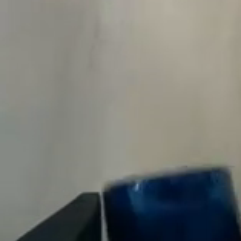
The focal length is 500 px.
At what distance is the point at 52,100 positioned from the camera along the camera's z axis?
136mm

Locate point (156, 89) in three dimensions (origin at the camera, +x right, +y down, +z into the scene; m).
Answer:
(0.010, -0.008, 0.136)

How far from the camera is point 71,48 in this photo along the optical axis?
0.14 metres

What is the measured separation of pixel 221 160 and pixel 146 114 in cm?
2.3

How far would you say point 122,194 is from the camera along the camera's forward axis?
0.10 metres

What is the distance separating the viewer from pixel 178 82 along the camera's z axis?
13.6 centimetres

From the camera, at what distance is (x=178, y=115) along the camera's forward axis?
13.3cm

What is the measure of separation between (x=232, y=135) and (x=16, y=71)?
62 millimetres

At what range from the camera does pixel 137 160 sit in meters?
0.13

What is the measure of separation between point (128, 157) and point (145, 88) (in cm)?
2.0

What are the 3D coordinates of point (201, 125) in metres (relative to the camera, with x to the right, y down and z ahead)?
(0.022, 0.001, 0.132)

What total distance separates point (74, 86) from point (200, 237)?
0.06 meters

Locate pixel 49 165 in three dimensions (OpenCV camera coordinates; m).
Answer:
(-0.018, 0.012, 0.130)

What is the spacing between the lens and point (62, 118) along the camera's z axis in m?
0.13

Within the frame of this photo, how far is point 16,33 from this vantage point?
0.473ft

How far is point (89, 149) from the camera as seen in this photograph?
131 millimetres
